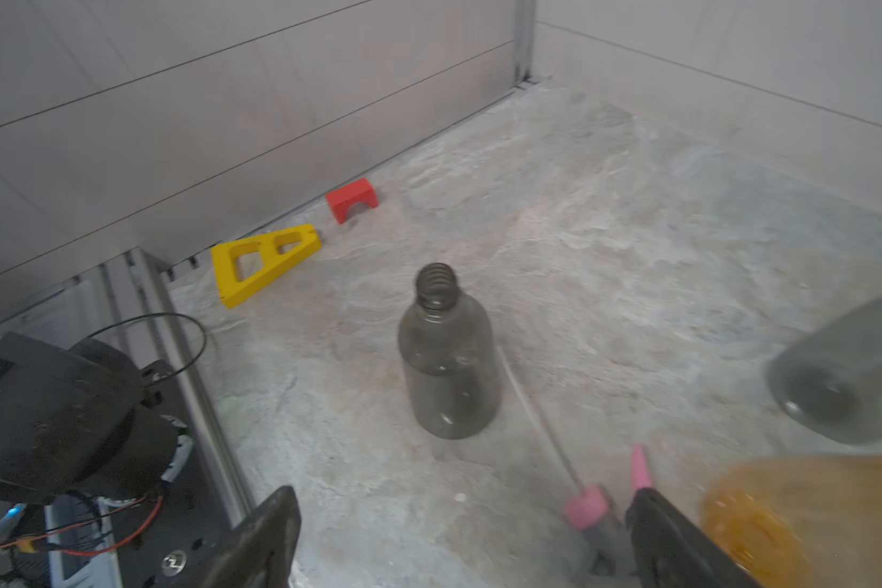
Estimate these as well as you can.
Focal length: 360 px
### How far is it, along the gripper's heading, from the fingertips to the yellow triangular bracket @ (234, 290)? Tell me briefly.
Roughly 31.4 cm.

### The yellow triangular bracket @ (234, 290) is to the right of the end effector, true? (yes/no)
No

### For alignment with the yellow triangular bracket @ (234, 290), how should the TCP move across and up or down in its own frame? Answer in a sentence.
Move the gripper 26.9 cm left and 9.1 cm down.

